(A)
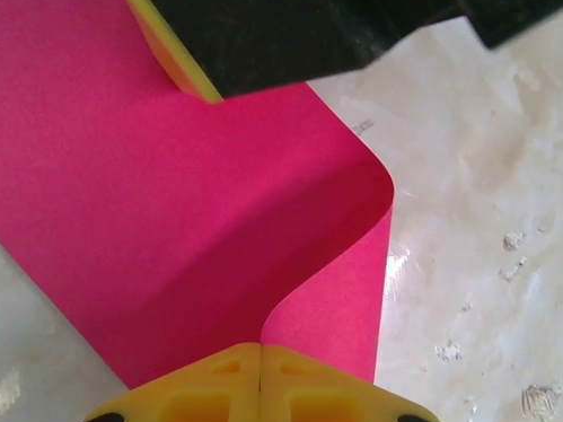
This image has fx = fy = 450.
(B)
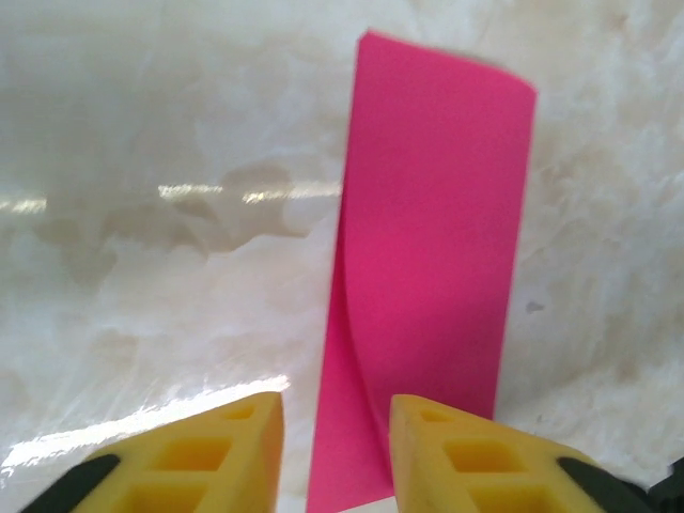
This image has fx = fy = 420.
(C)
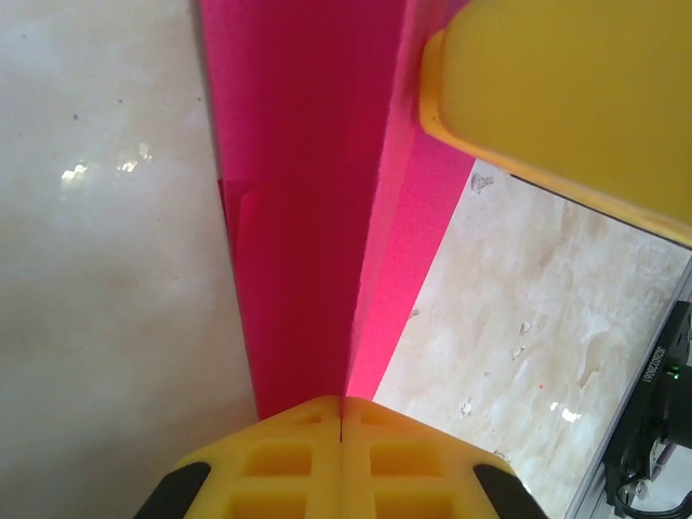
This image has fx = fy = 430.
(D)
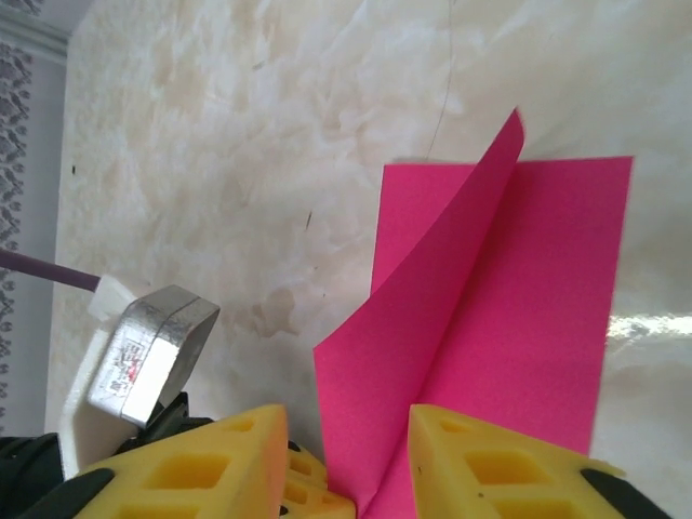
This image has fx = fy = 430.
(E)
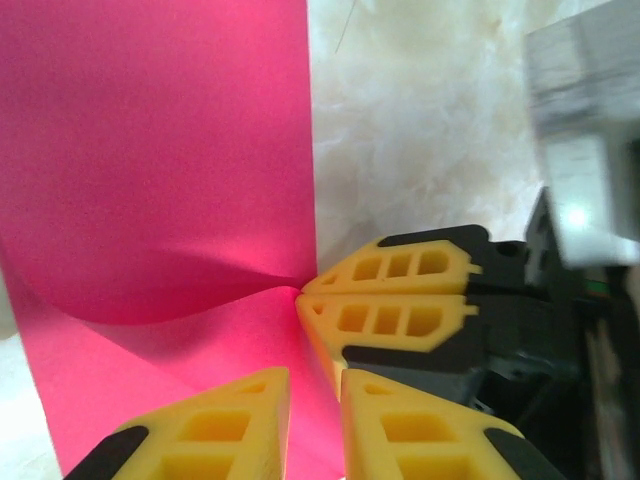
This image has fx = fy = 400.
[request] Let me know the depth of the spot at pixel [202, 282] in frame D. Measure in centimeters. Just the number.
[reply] 30.0
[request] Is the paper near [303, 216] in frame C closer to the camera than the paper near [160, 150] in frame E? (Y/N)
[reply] Y
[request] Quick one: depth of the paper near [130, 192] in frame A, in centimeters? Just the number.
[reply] 12.0
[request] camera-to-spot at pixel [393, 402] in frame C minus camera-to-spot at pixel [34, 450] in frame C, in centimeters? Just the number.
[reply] 5.8
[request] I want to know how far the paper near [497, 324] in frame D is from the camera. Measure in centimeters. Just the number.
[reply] 15.3
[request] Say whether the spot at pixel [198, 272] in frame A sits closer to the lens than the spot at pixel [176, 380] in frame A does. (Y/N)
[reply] N
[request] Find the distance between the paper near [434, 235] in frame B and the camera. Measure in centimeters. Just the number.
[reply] 17.7
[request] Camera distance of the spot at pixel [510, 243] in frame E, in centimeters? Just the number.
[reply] 12.0
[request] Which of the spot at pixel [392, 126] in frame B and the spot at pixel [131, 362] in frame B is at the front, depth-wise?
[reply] spot at pixel [131, 362] in frame B
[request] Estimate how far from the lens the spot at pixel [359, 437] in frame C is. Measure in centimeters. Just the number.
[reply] 7.2
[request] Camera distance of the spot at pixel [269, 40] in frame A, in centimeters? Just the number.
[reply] 7.3
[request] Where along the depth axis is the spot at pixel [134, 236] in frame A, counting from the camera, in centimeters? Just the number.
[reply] 11.9
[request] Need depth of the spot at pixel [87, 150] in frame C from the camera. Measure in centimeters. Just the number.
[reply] 6.4
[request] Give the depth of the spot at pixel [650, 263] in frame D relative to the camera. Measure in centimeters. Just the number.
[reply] 12.4
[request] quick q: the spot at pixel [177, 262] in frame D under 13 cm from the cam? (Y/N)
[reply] N
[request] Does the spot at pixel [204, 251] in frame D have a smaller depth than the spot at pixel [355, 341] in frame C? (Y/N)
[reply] N
